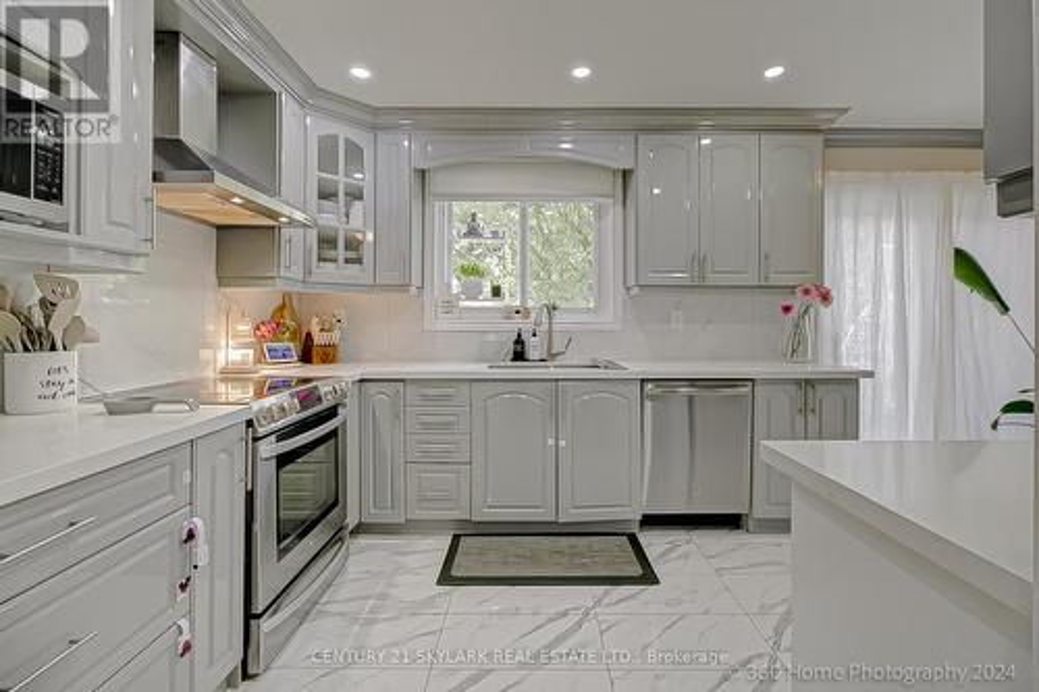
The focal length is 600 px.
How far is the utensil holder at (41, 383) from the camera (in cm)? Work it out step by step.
Edge pixels: (2, 382), (80, 382)
Physical size ≈ 21.5 cm
Size in the image = 80 - 2 = 78 px
Depth = focal length · physical size / size in the image = 600 · 21.5 / 78 = 165.4 cm
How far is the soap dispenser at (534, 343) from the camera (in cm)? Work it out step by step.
Edge pixels: (535, 326), (535, 361)
Physical size ≈ 21.8 cm
Size in the image = 361 - 326 = 35 px
Depth = focal length · physical size / size in the image = 600 · 21.8 / 35 = 373.7 cm
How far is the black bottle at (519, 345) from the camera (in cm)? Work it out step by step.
Edge pixels: (518, 328), (518, 362)
Physical size ≈ 21.1 cm
Size in the image = 362 - 328 = 34 px
Depth = focal length · physical size / size in the image = 600 · 21.1 / 34 = 372.4 cm
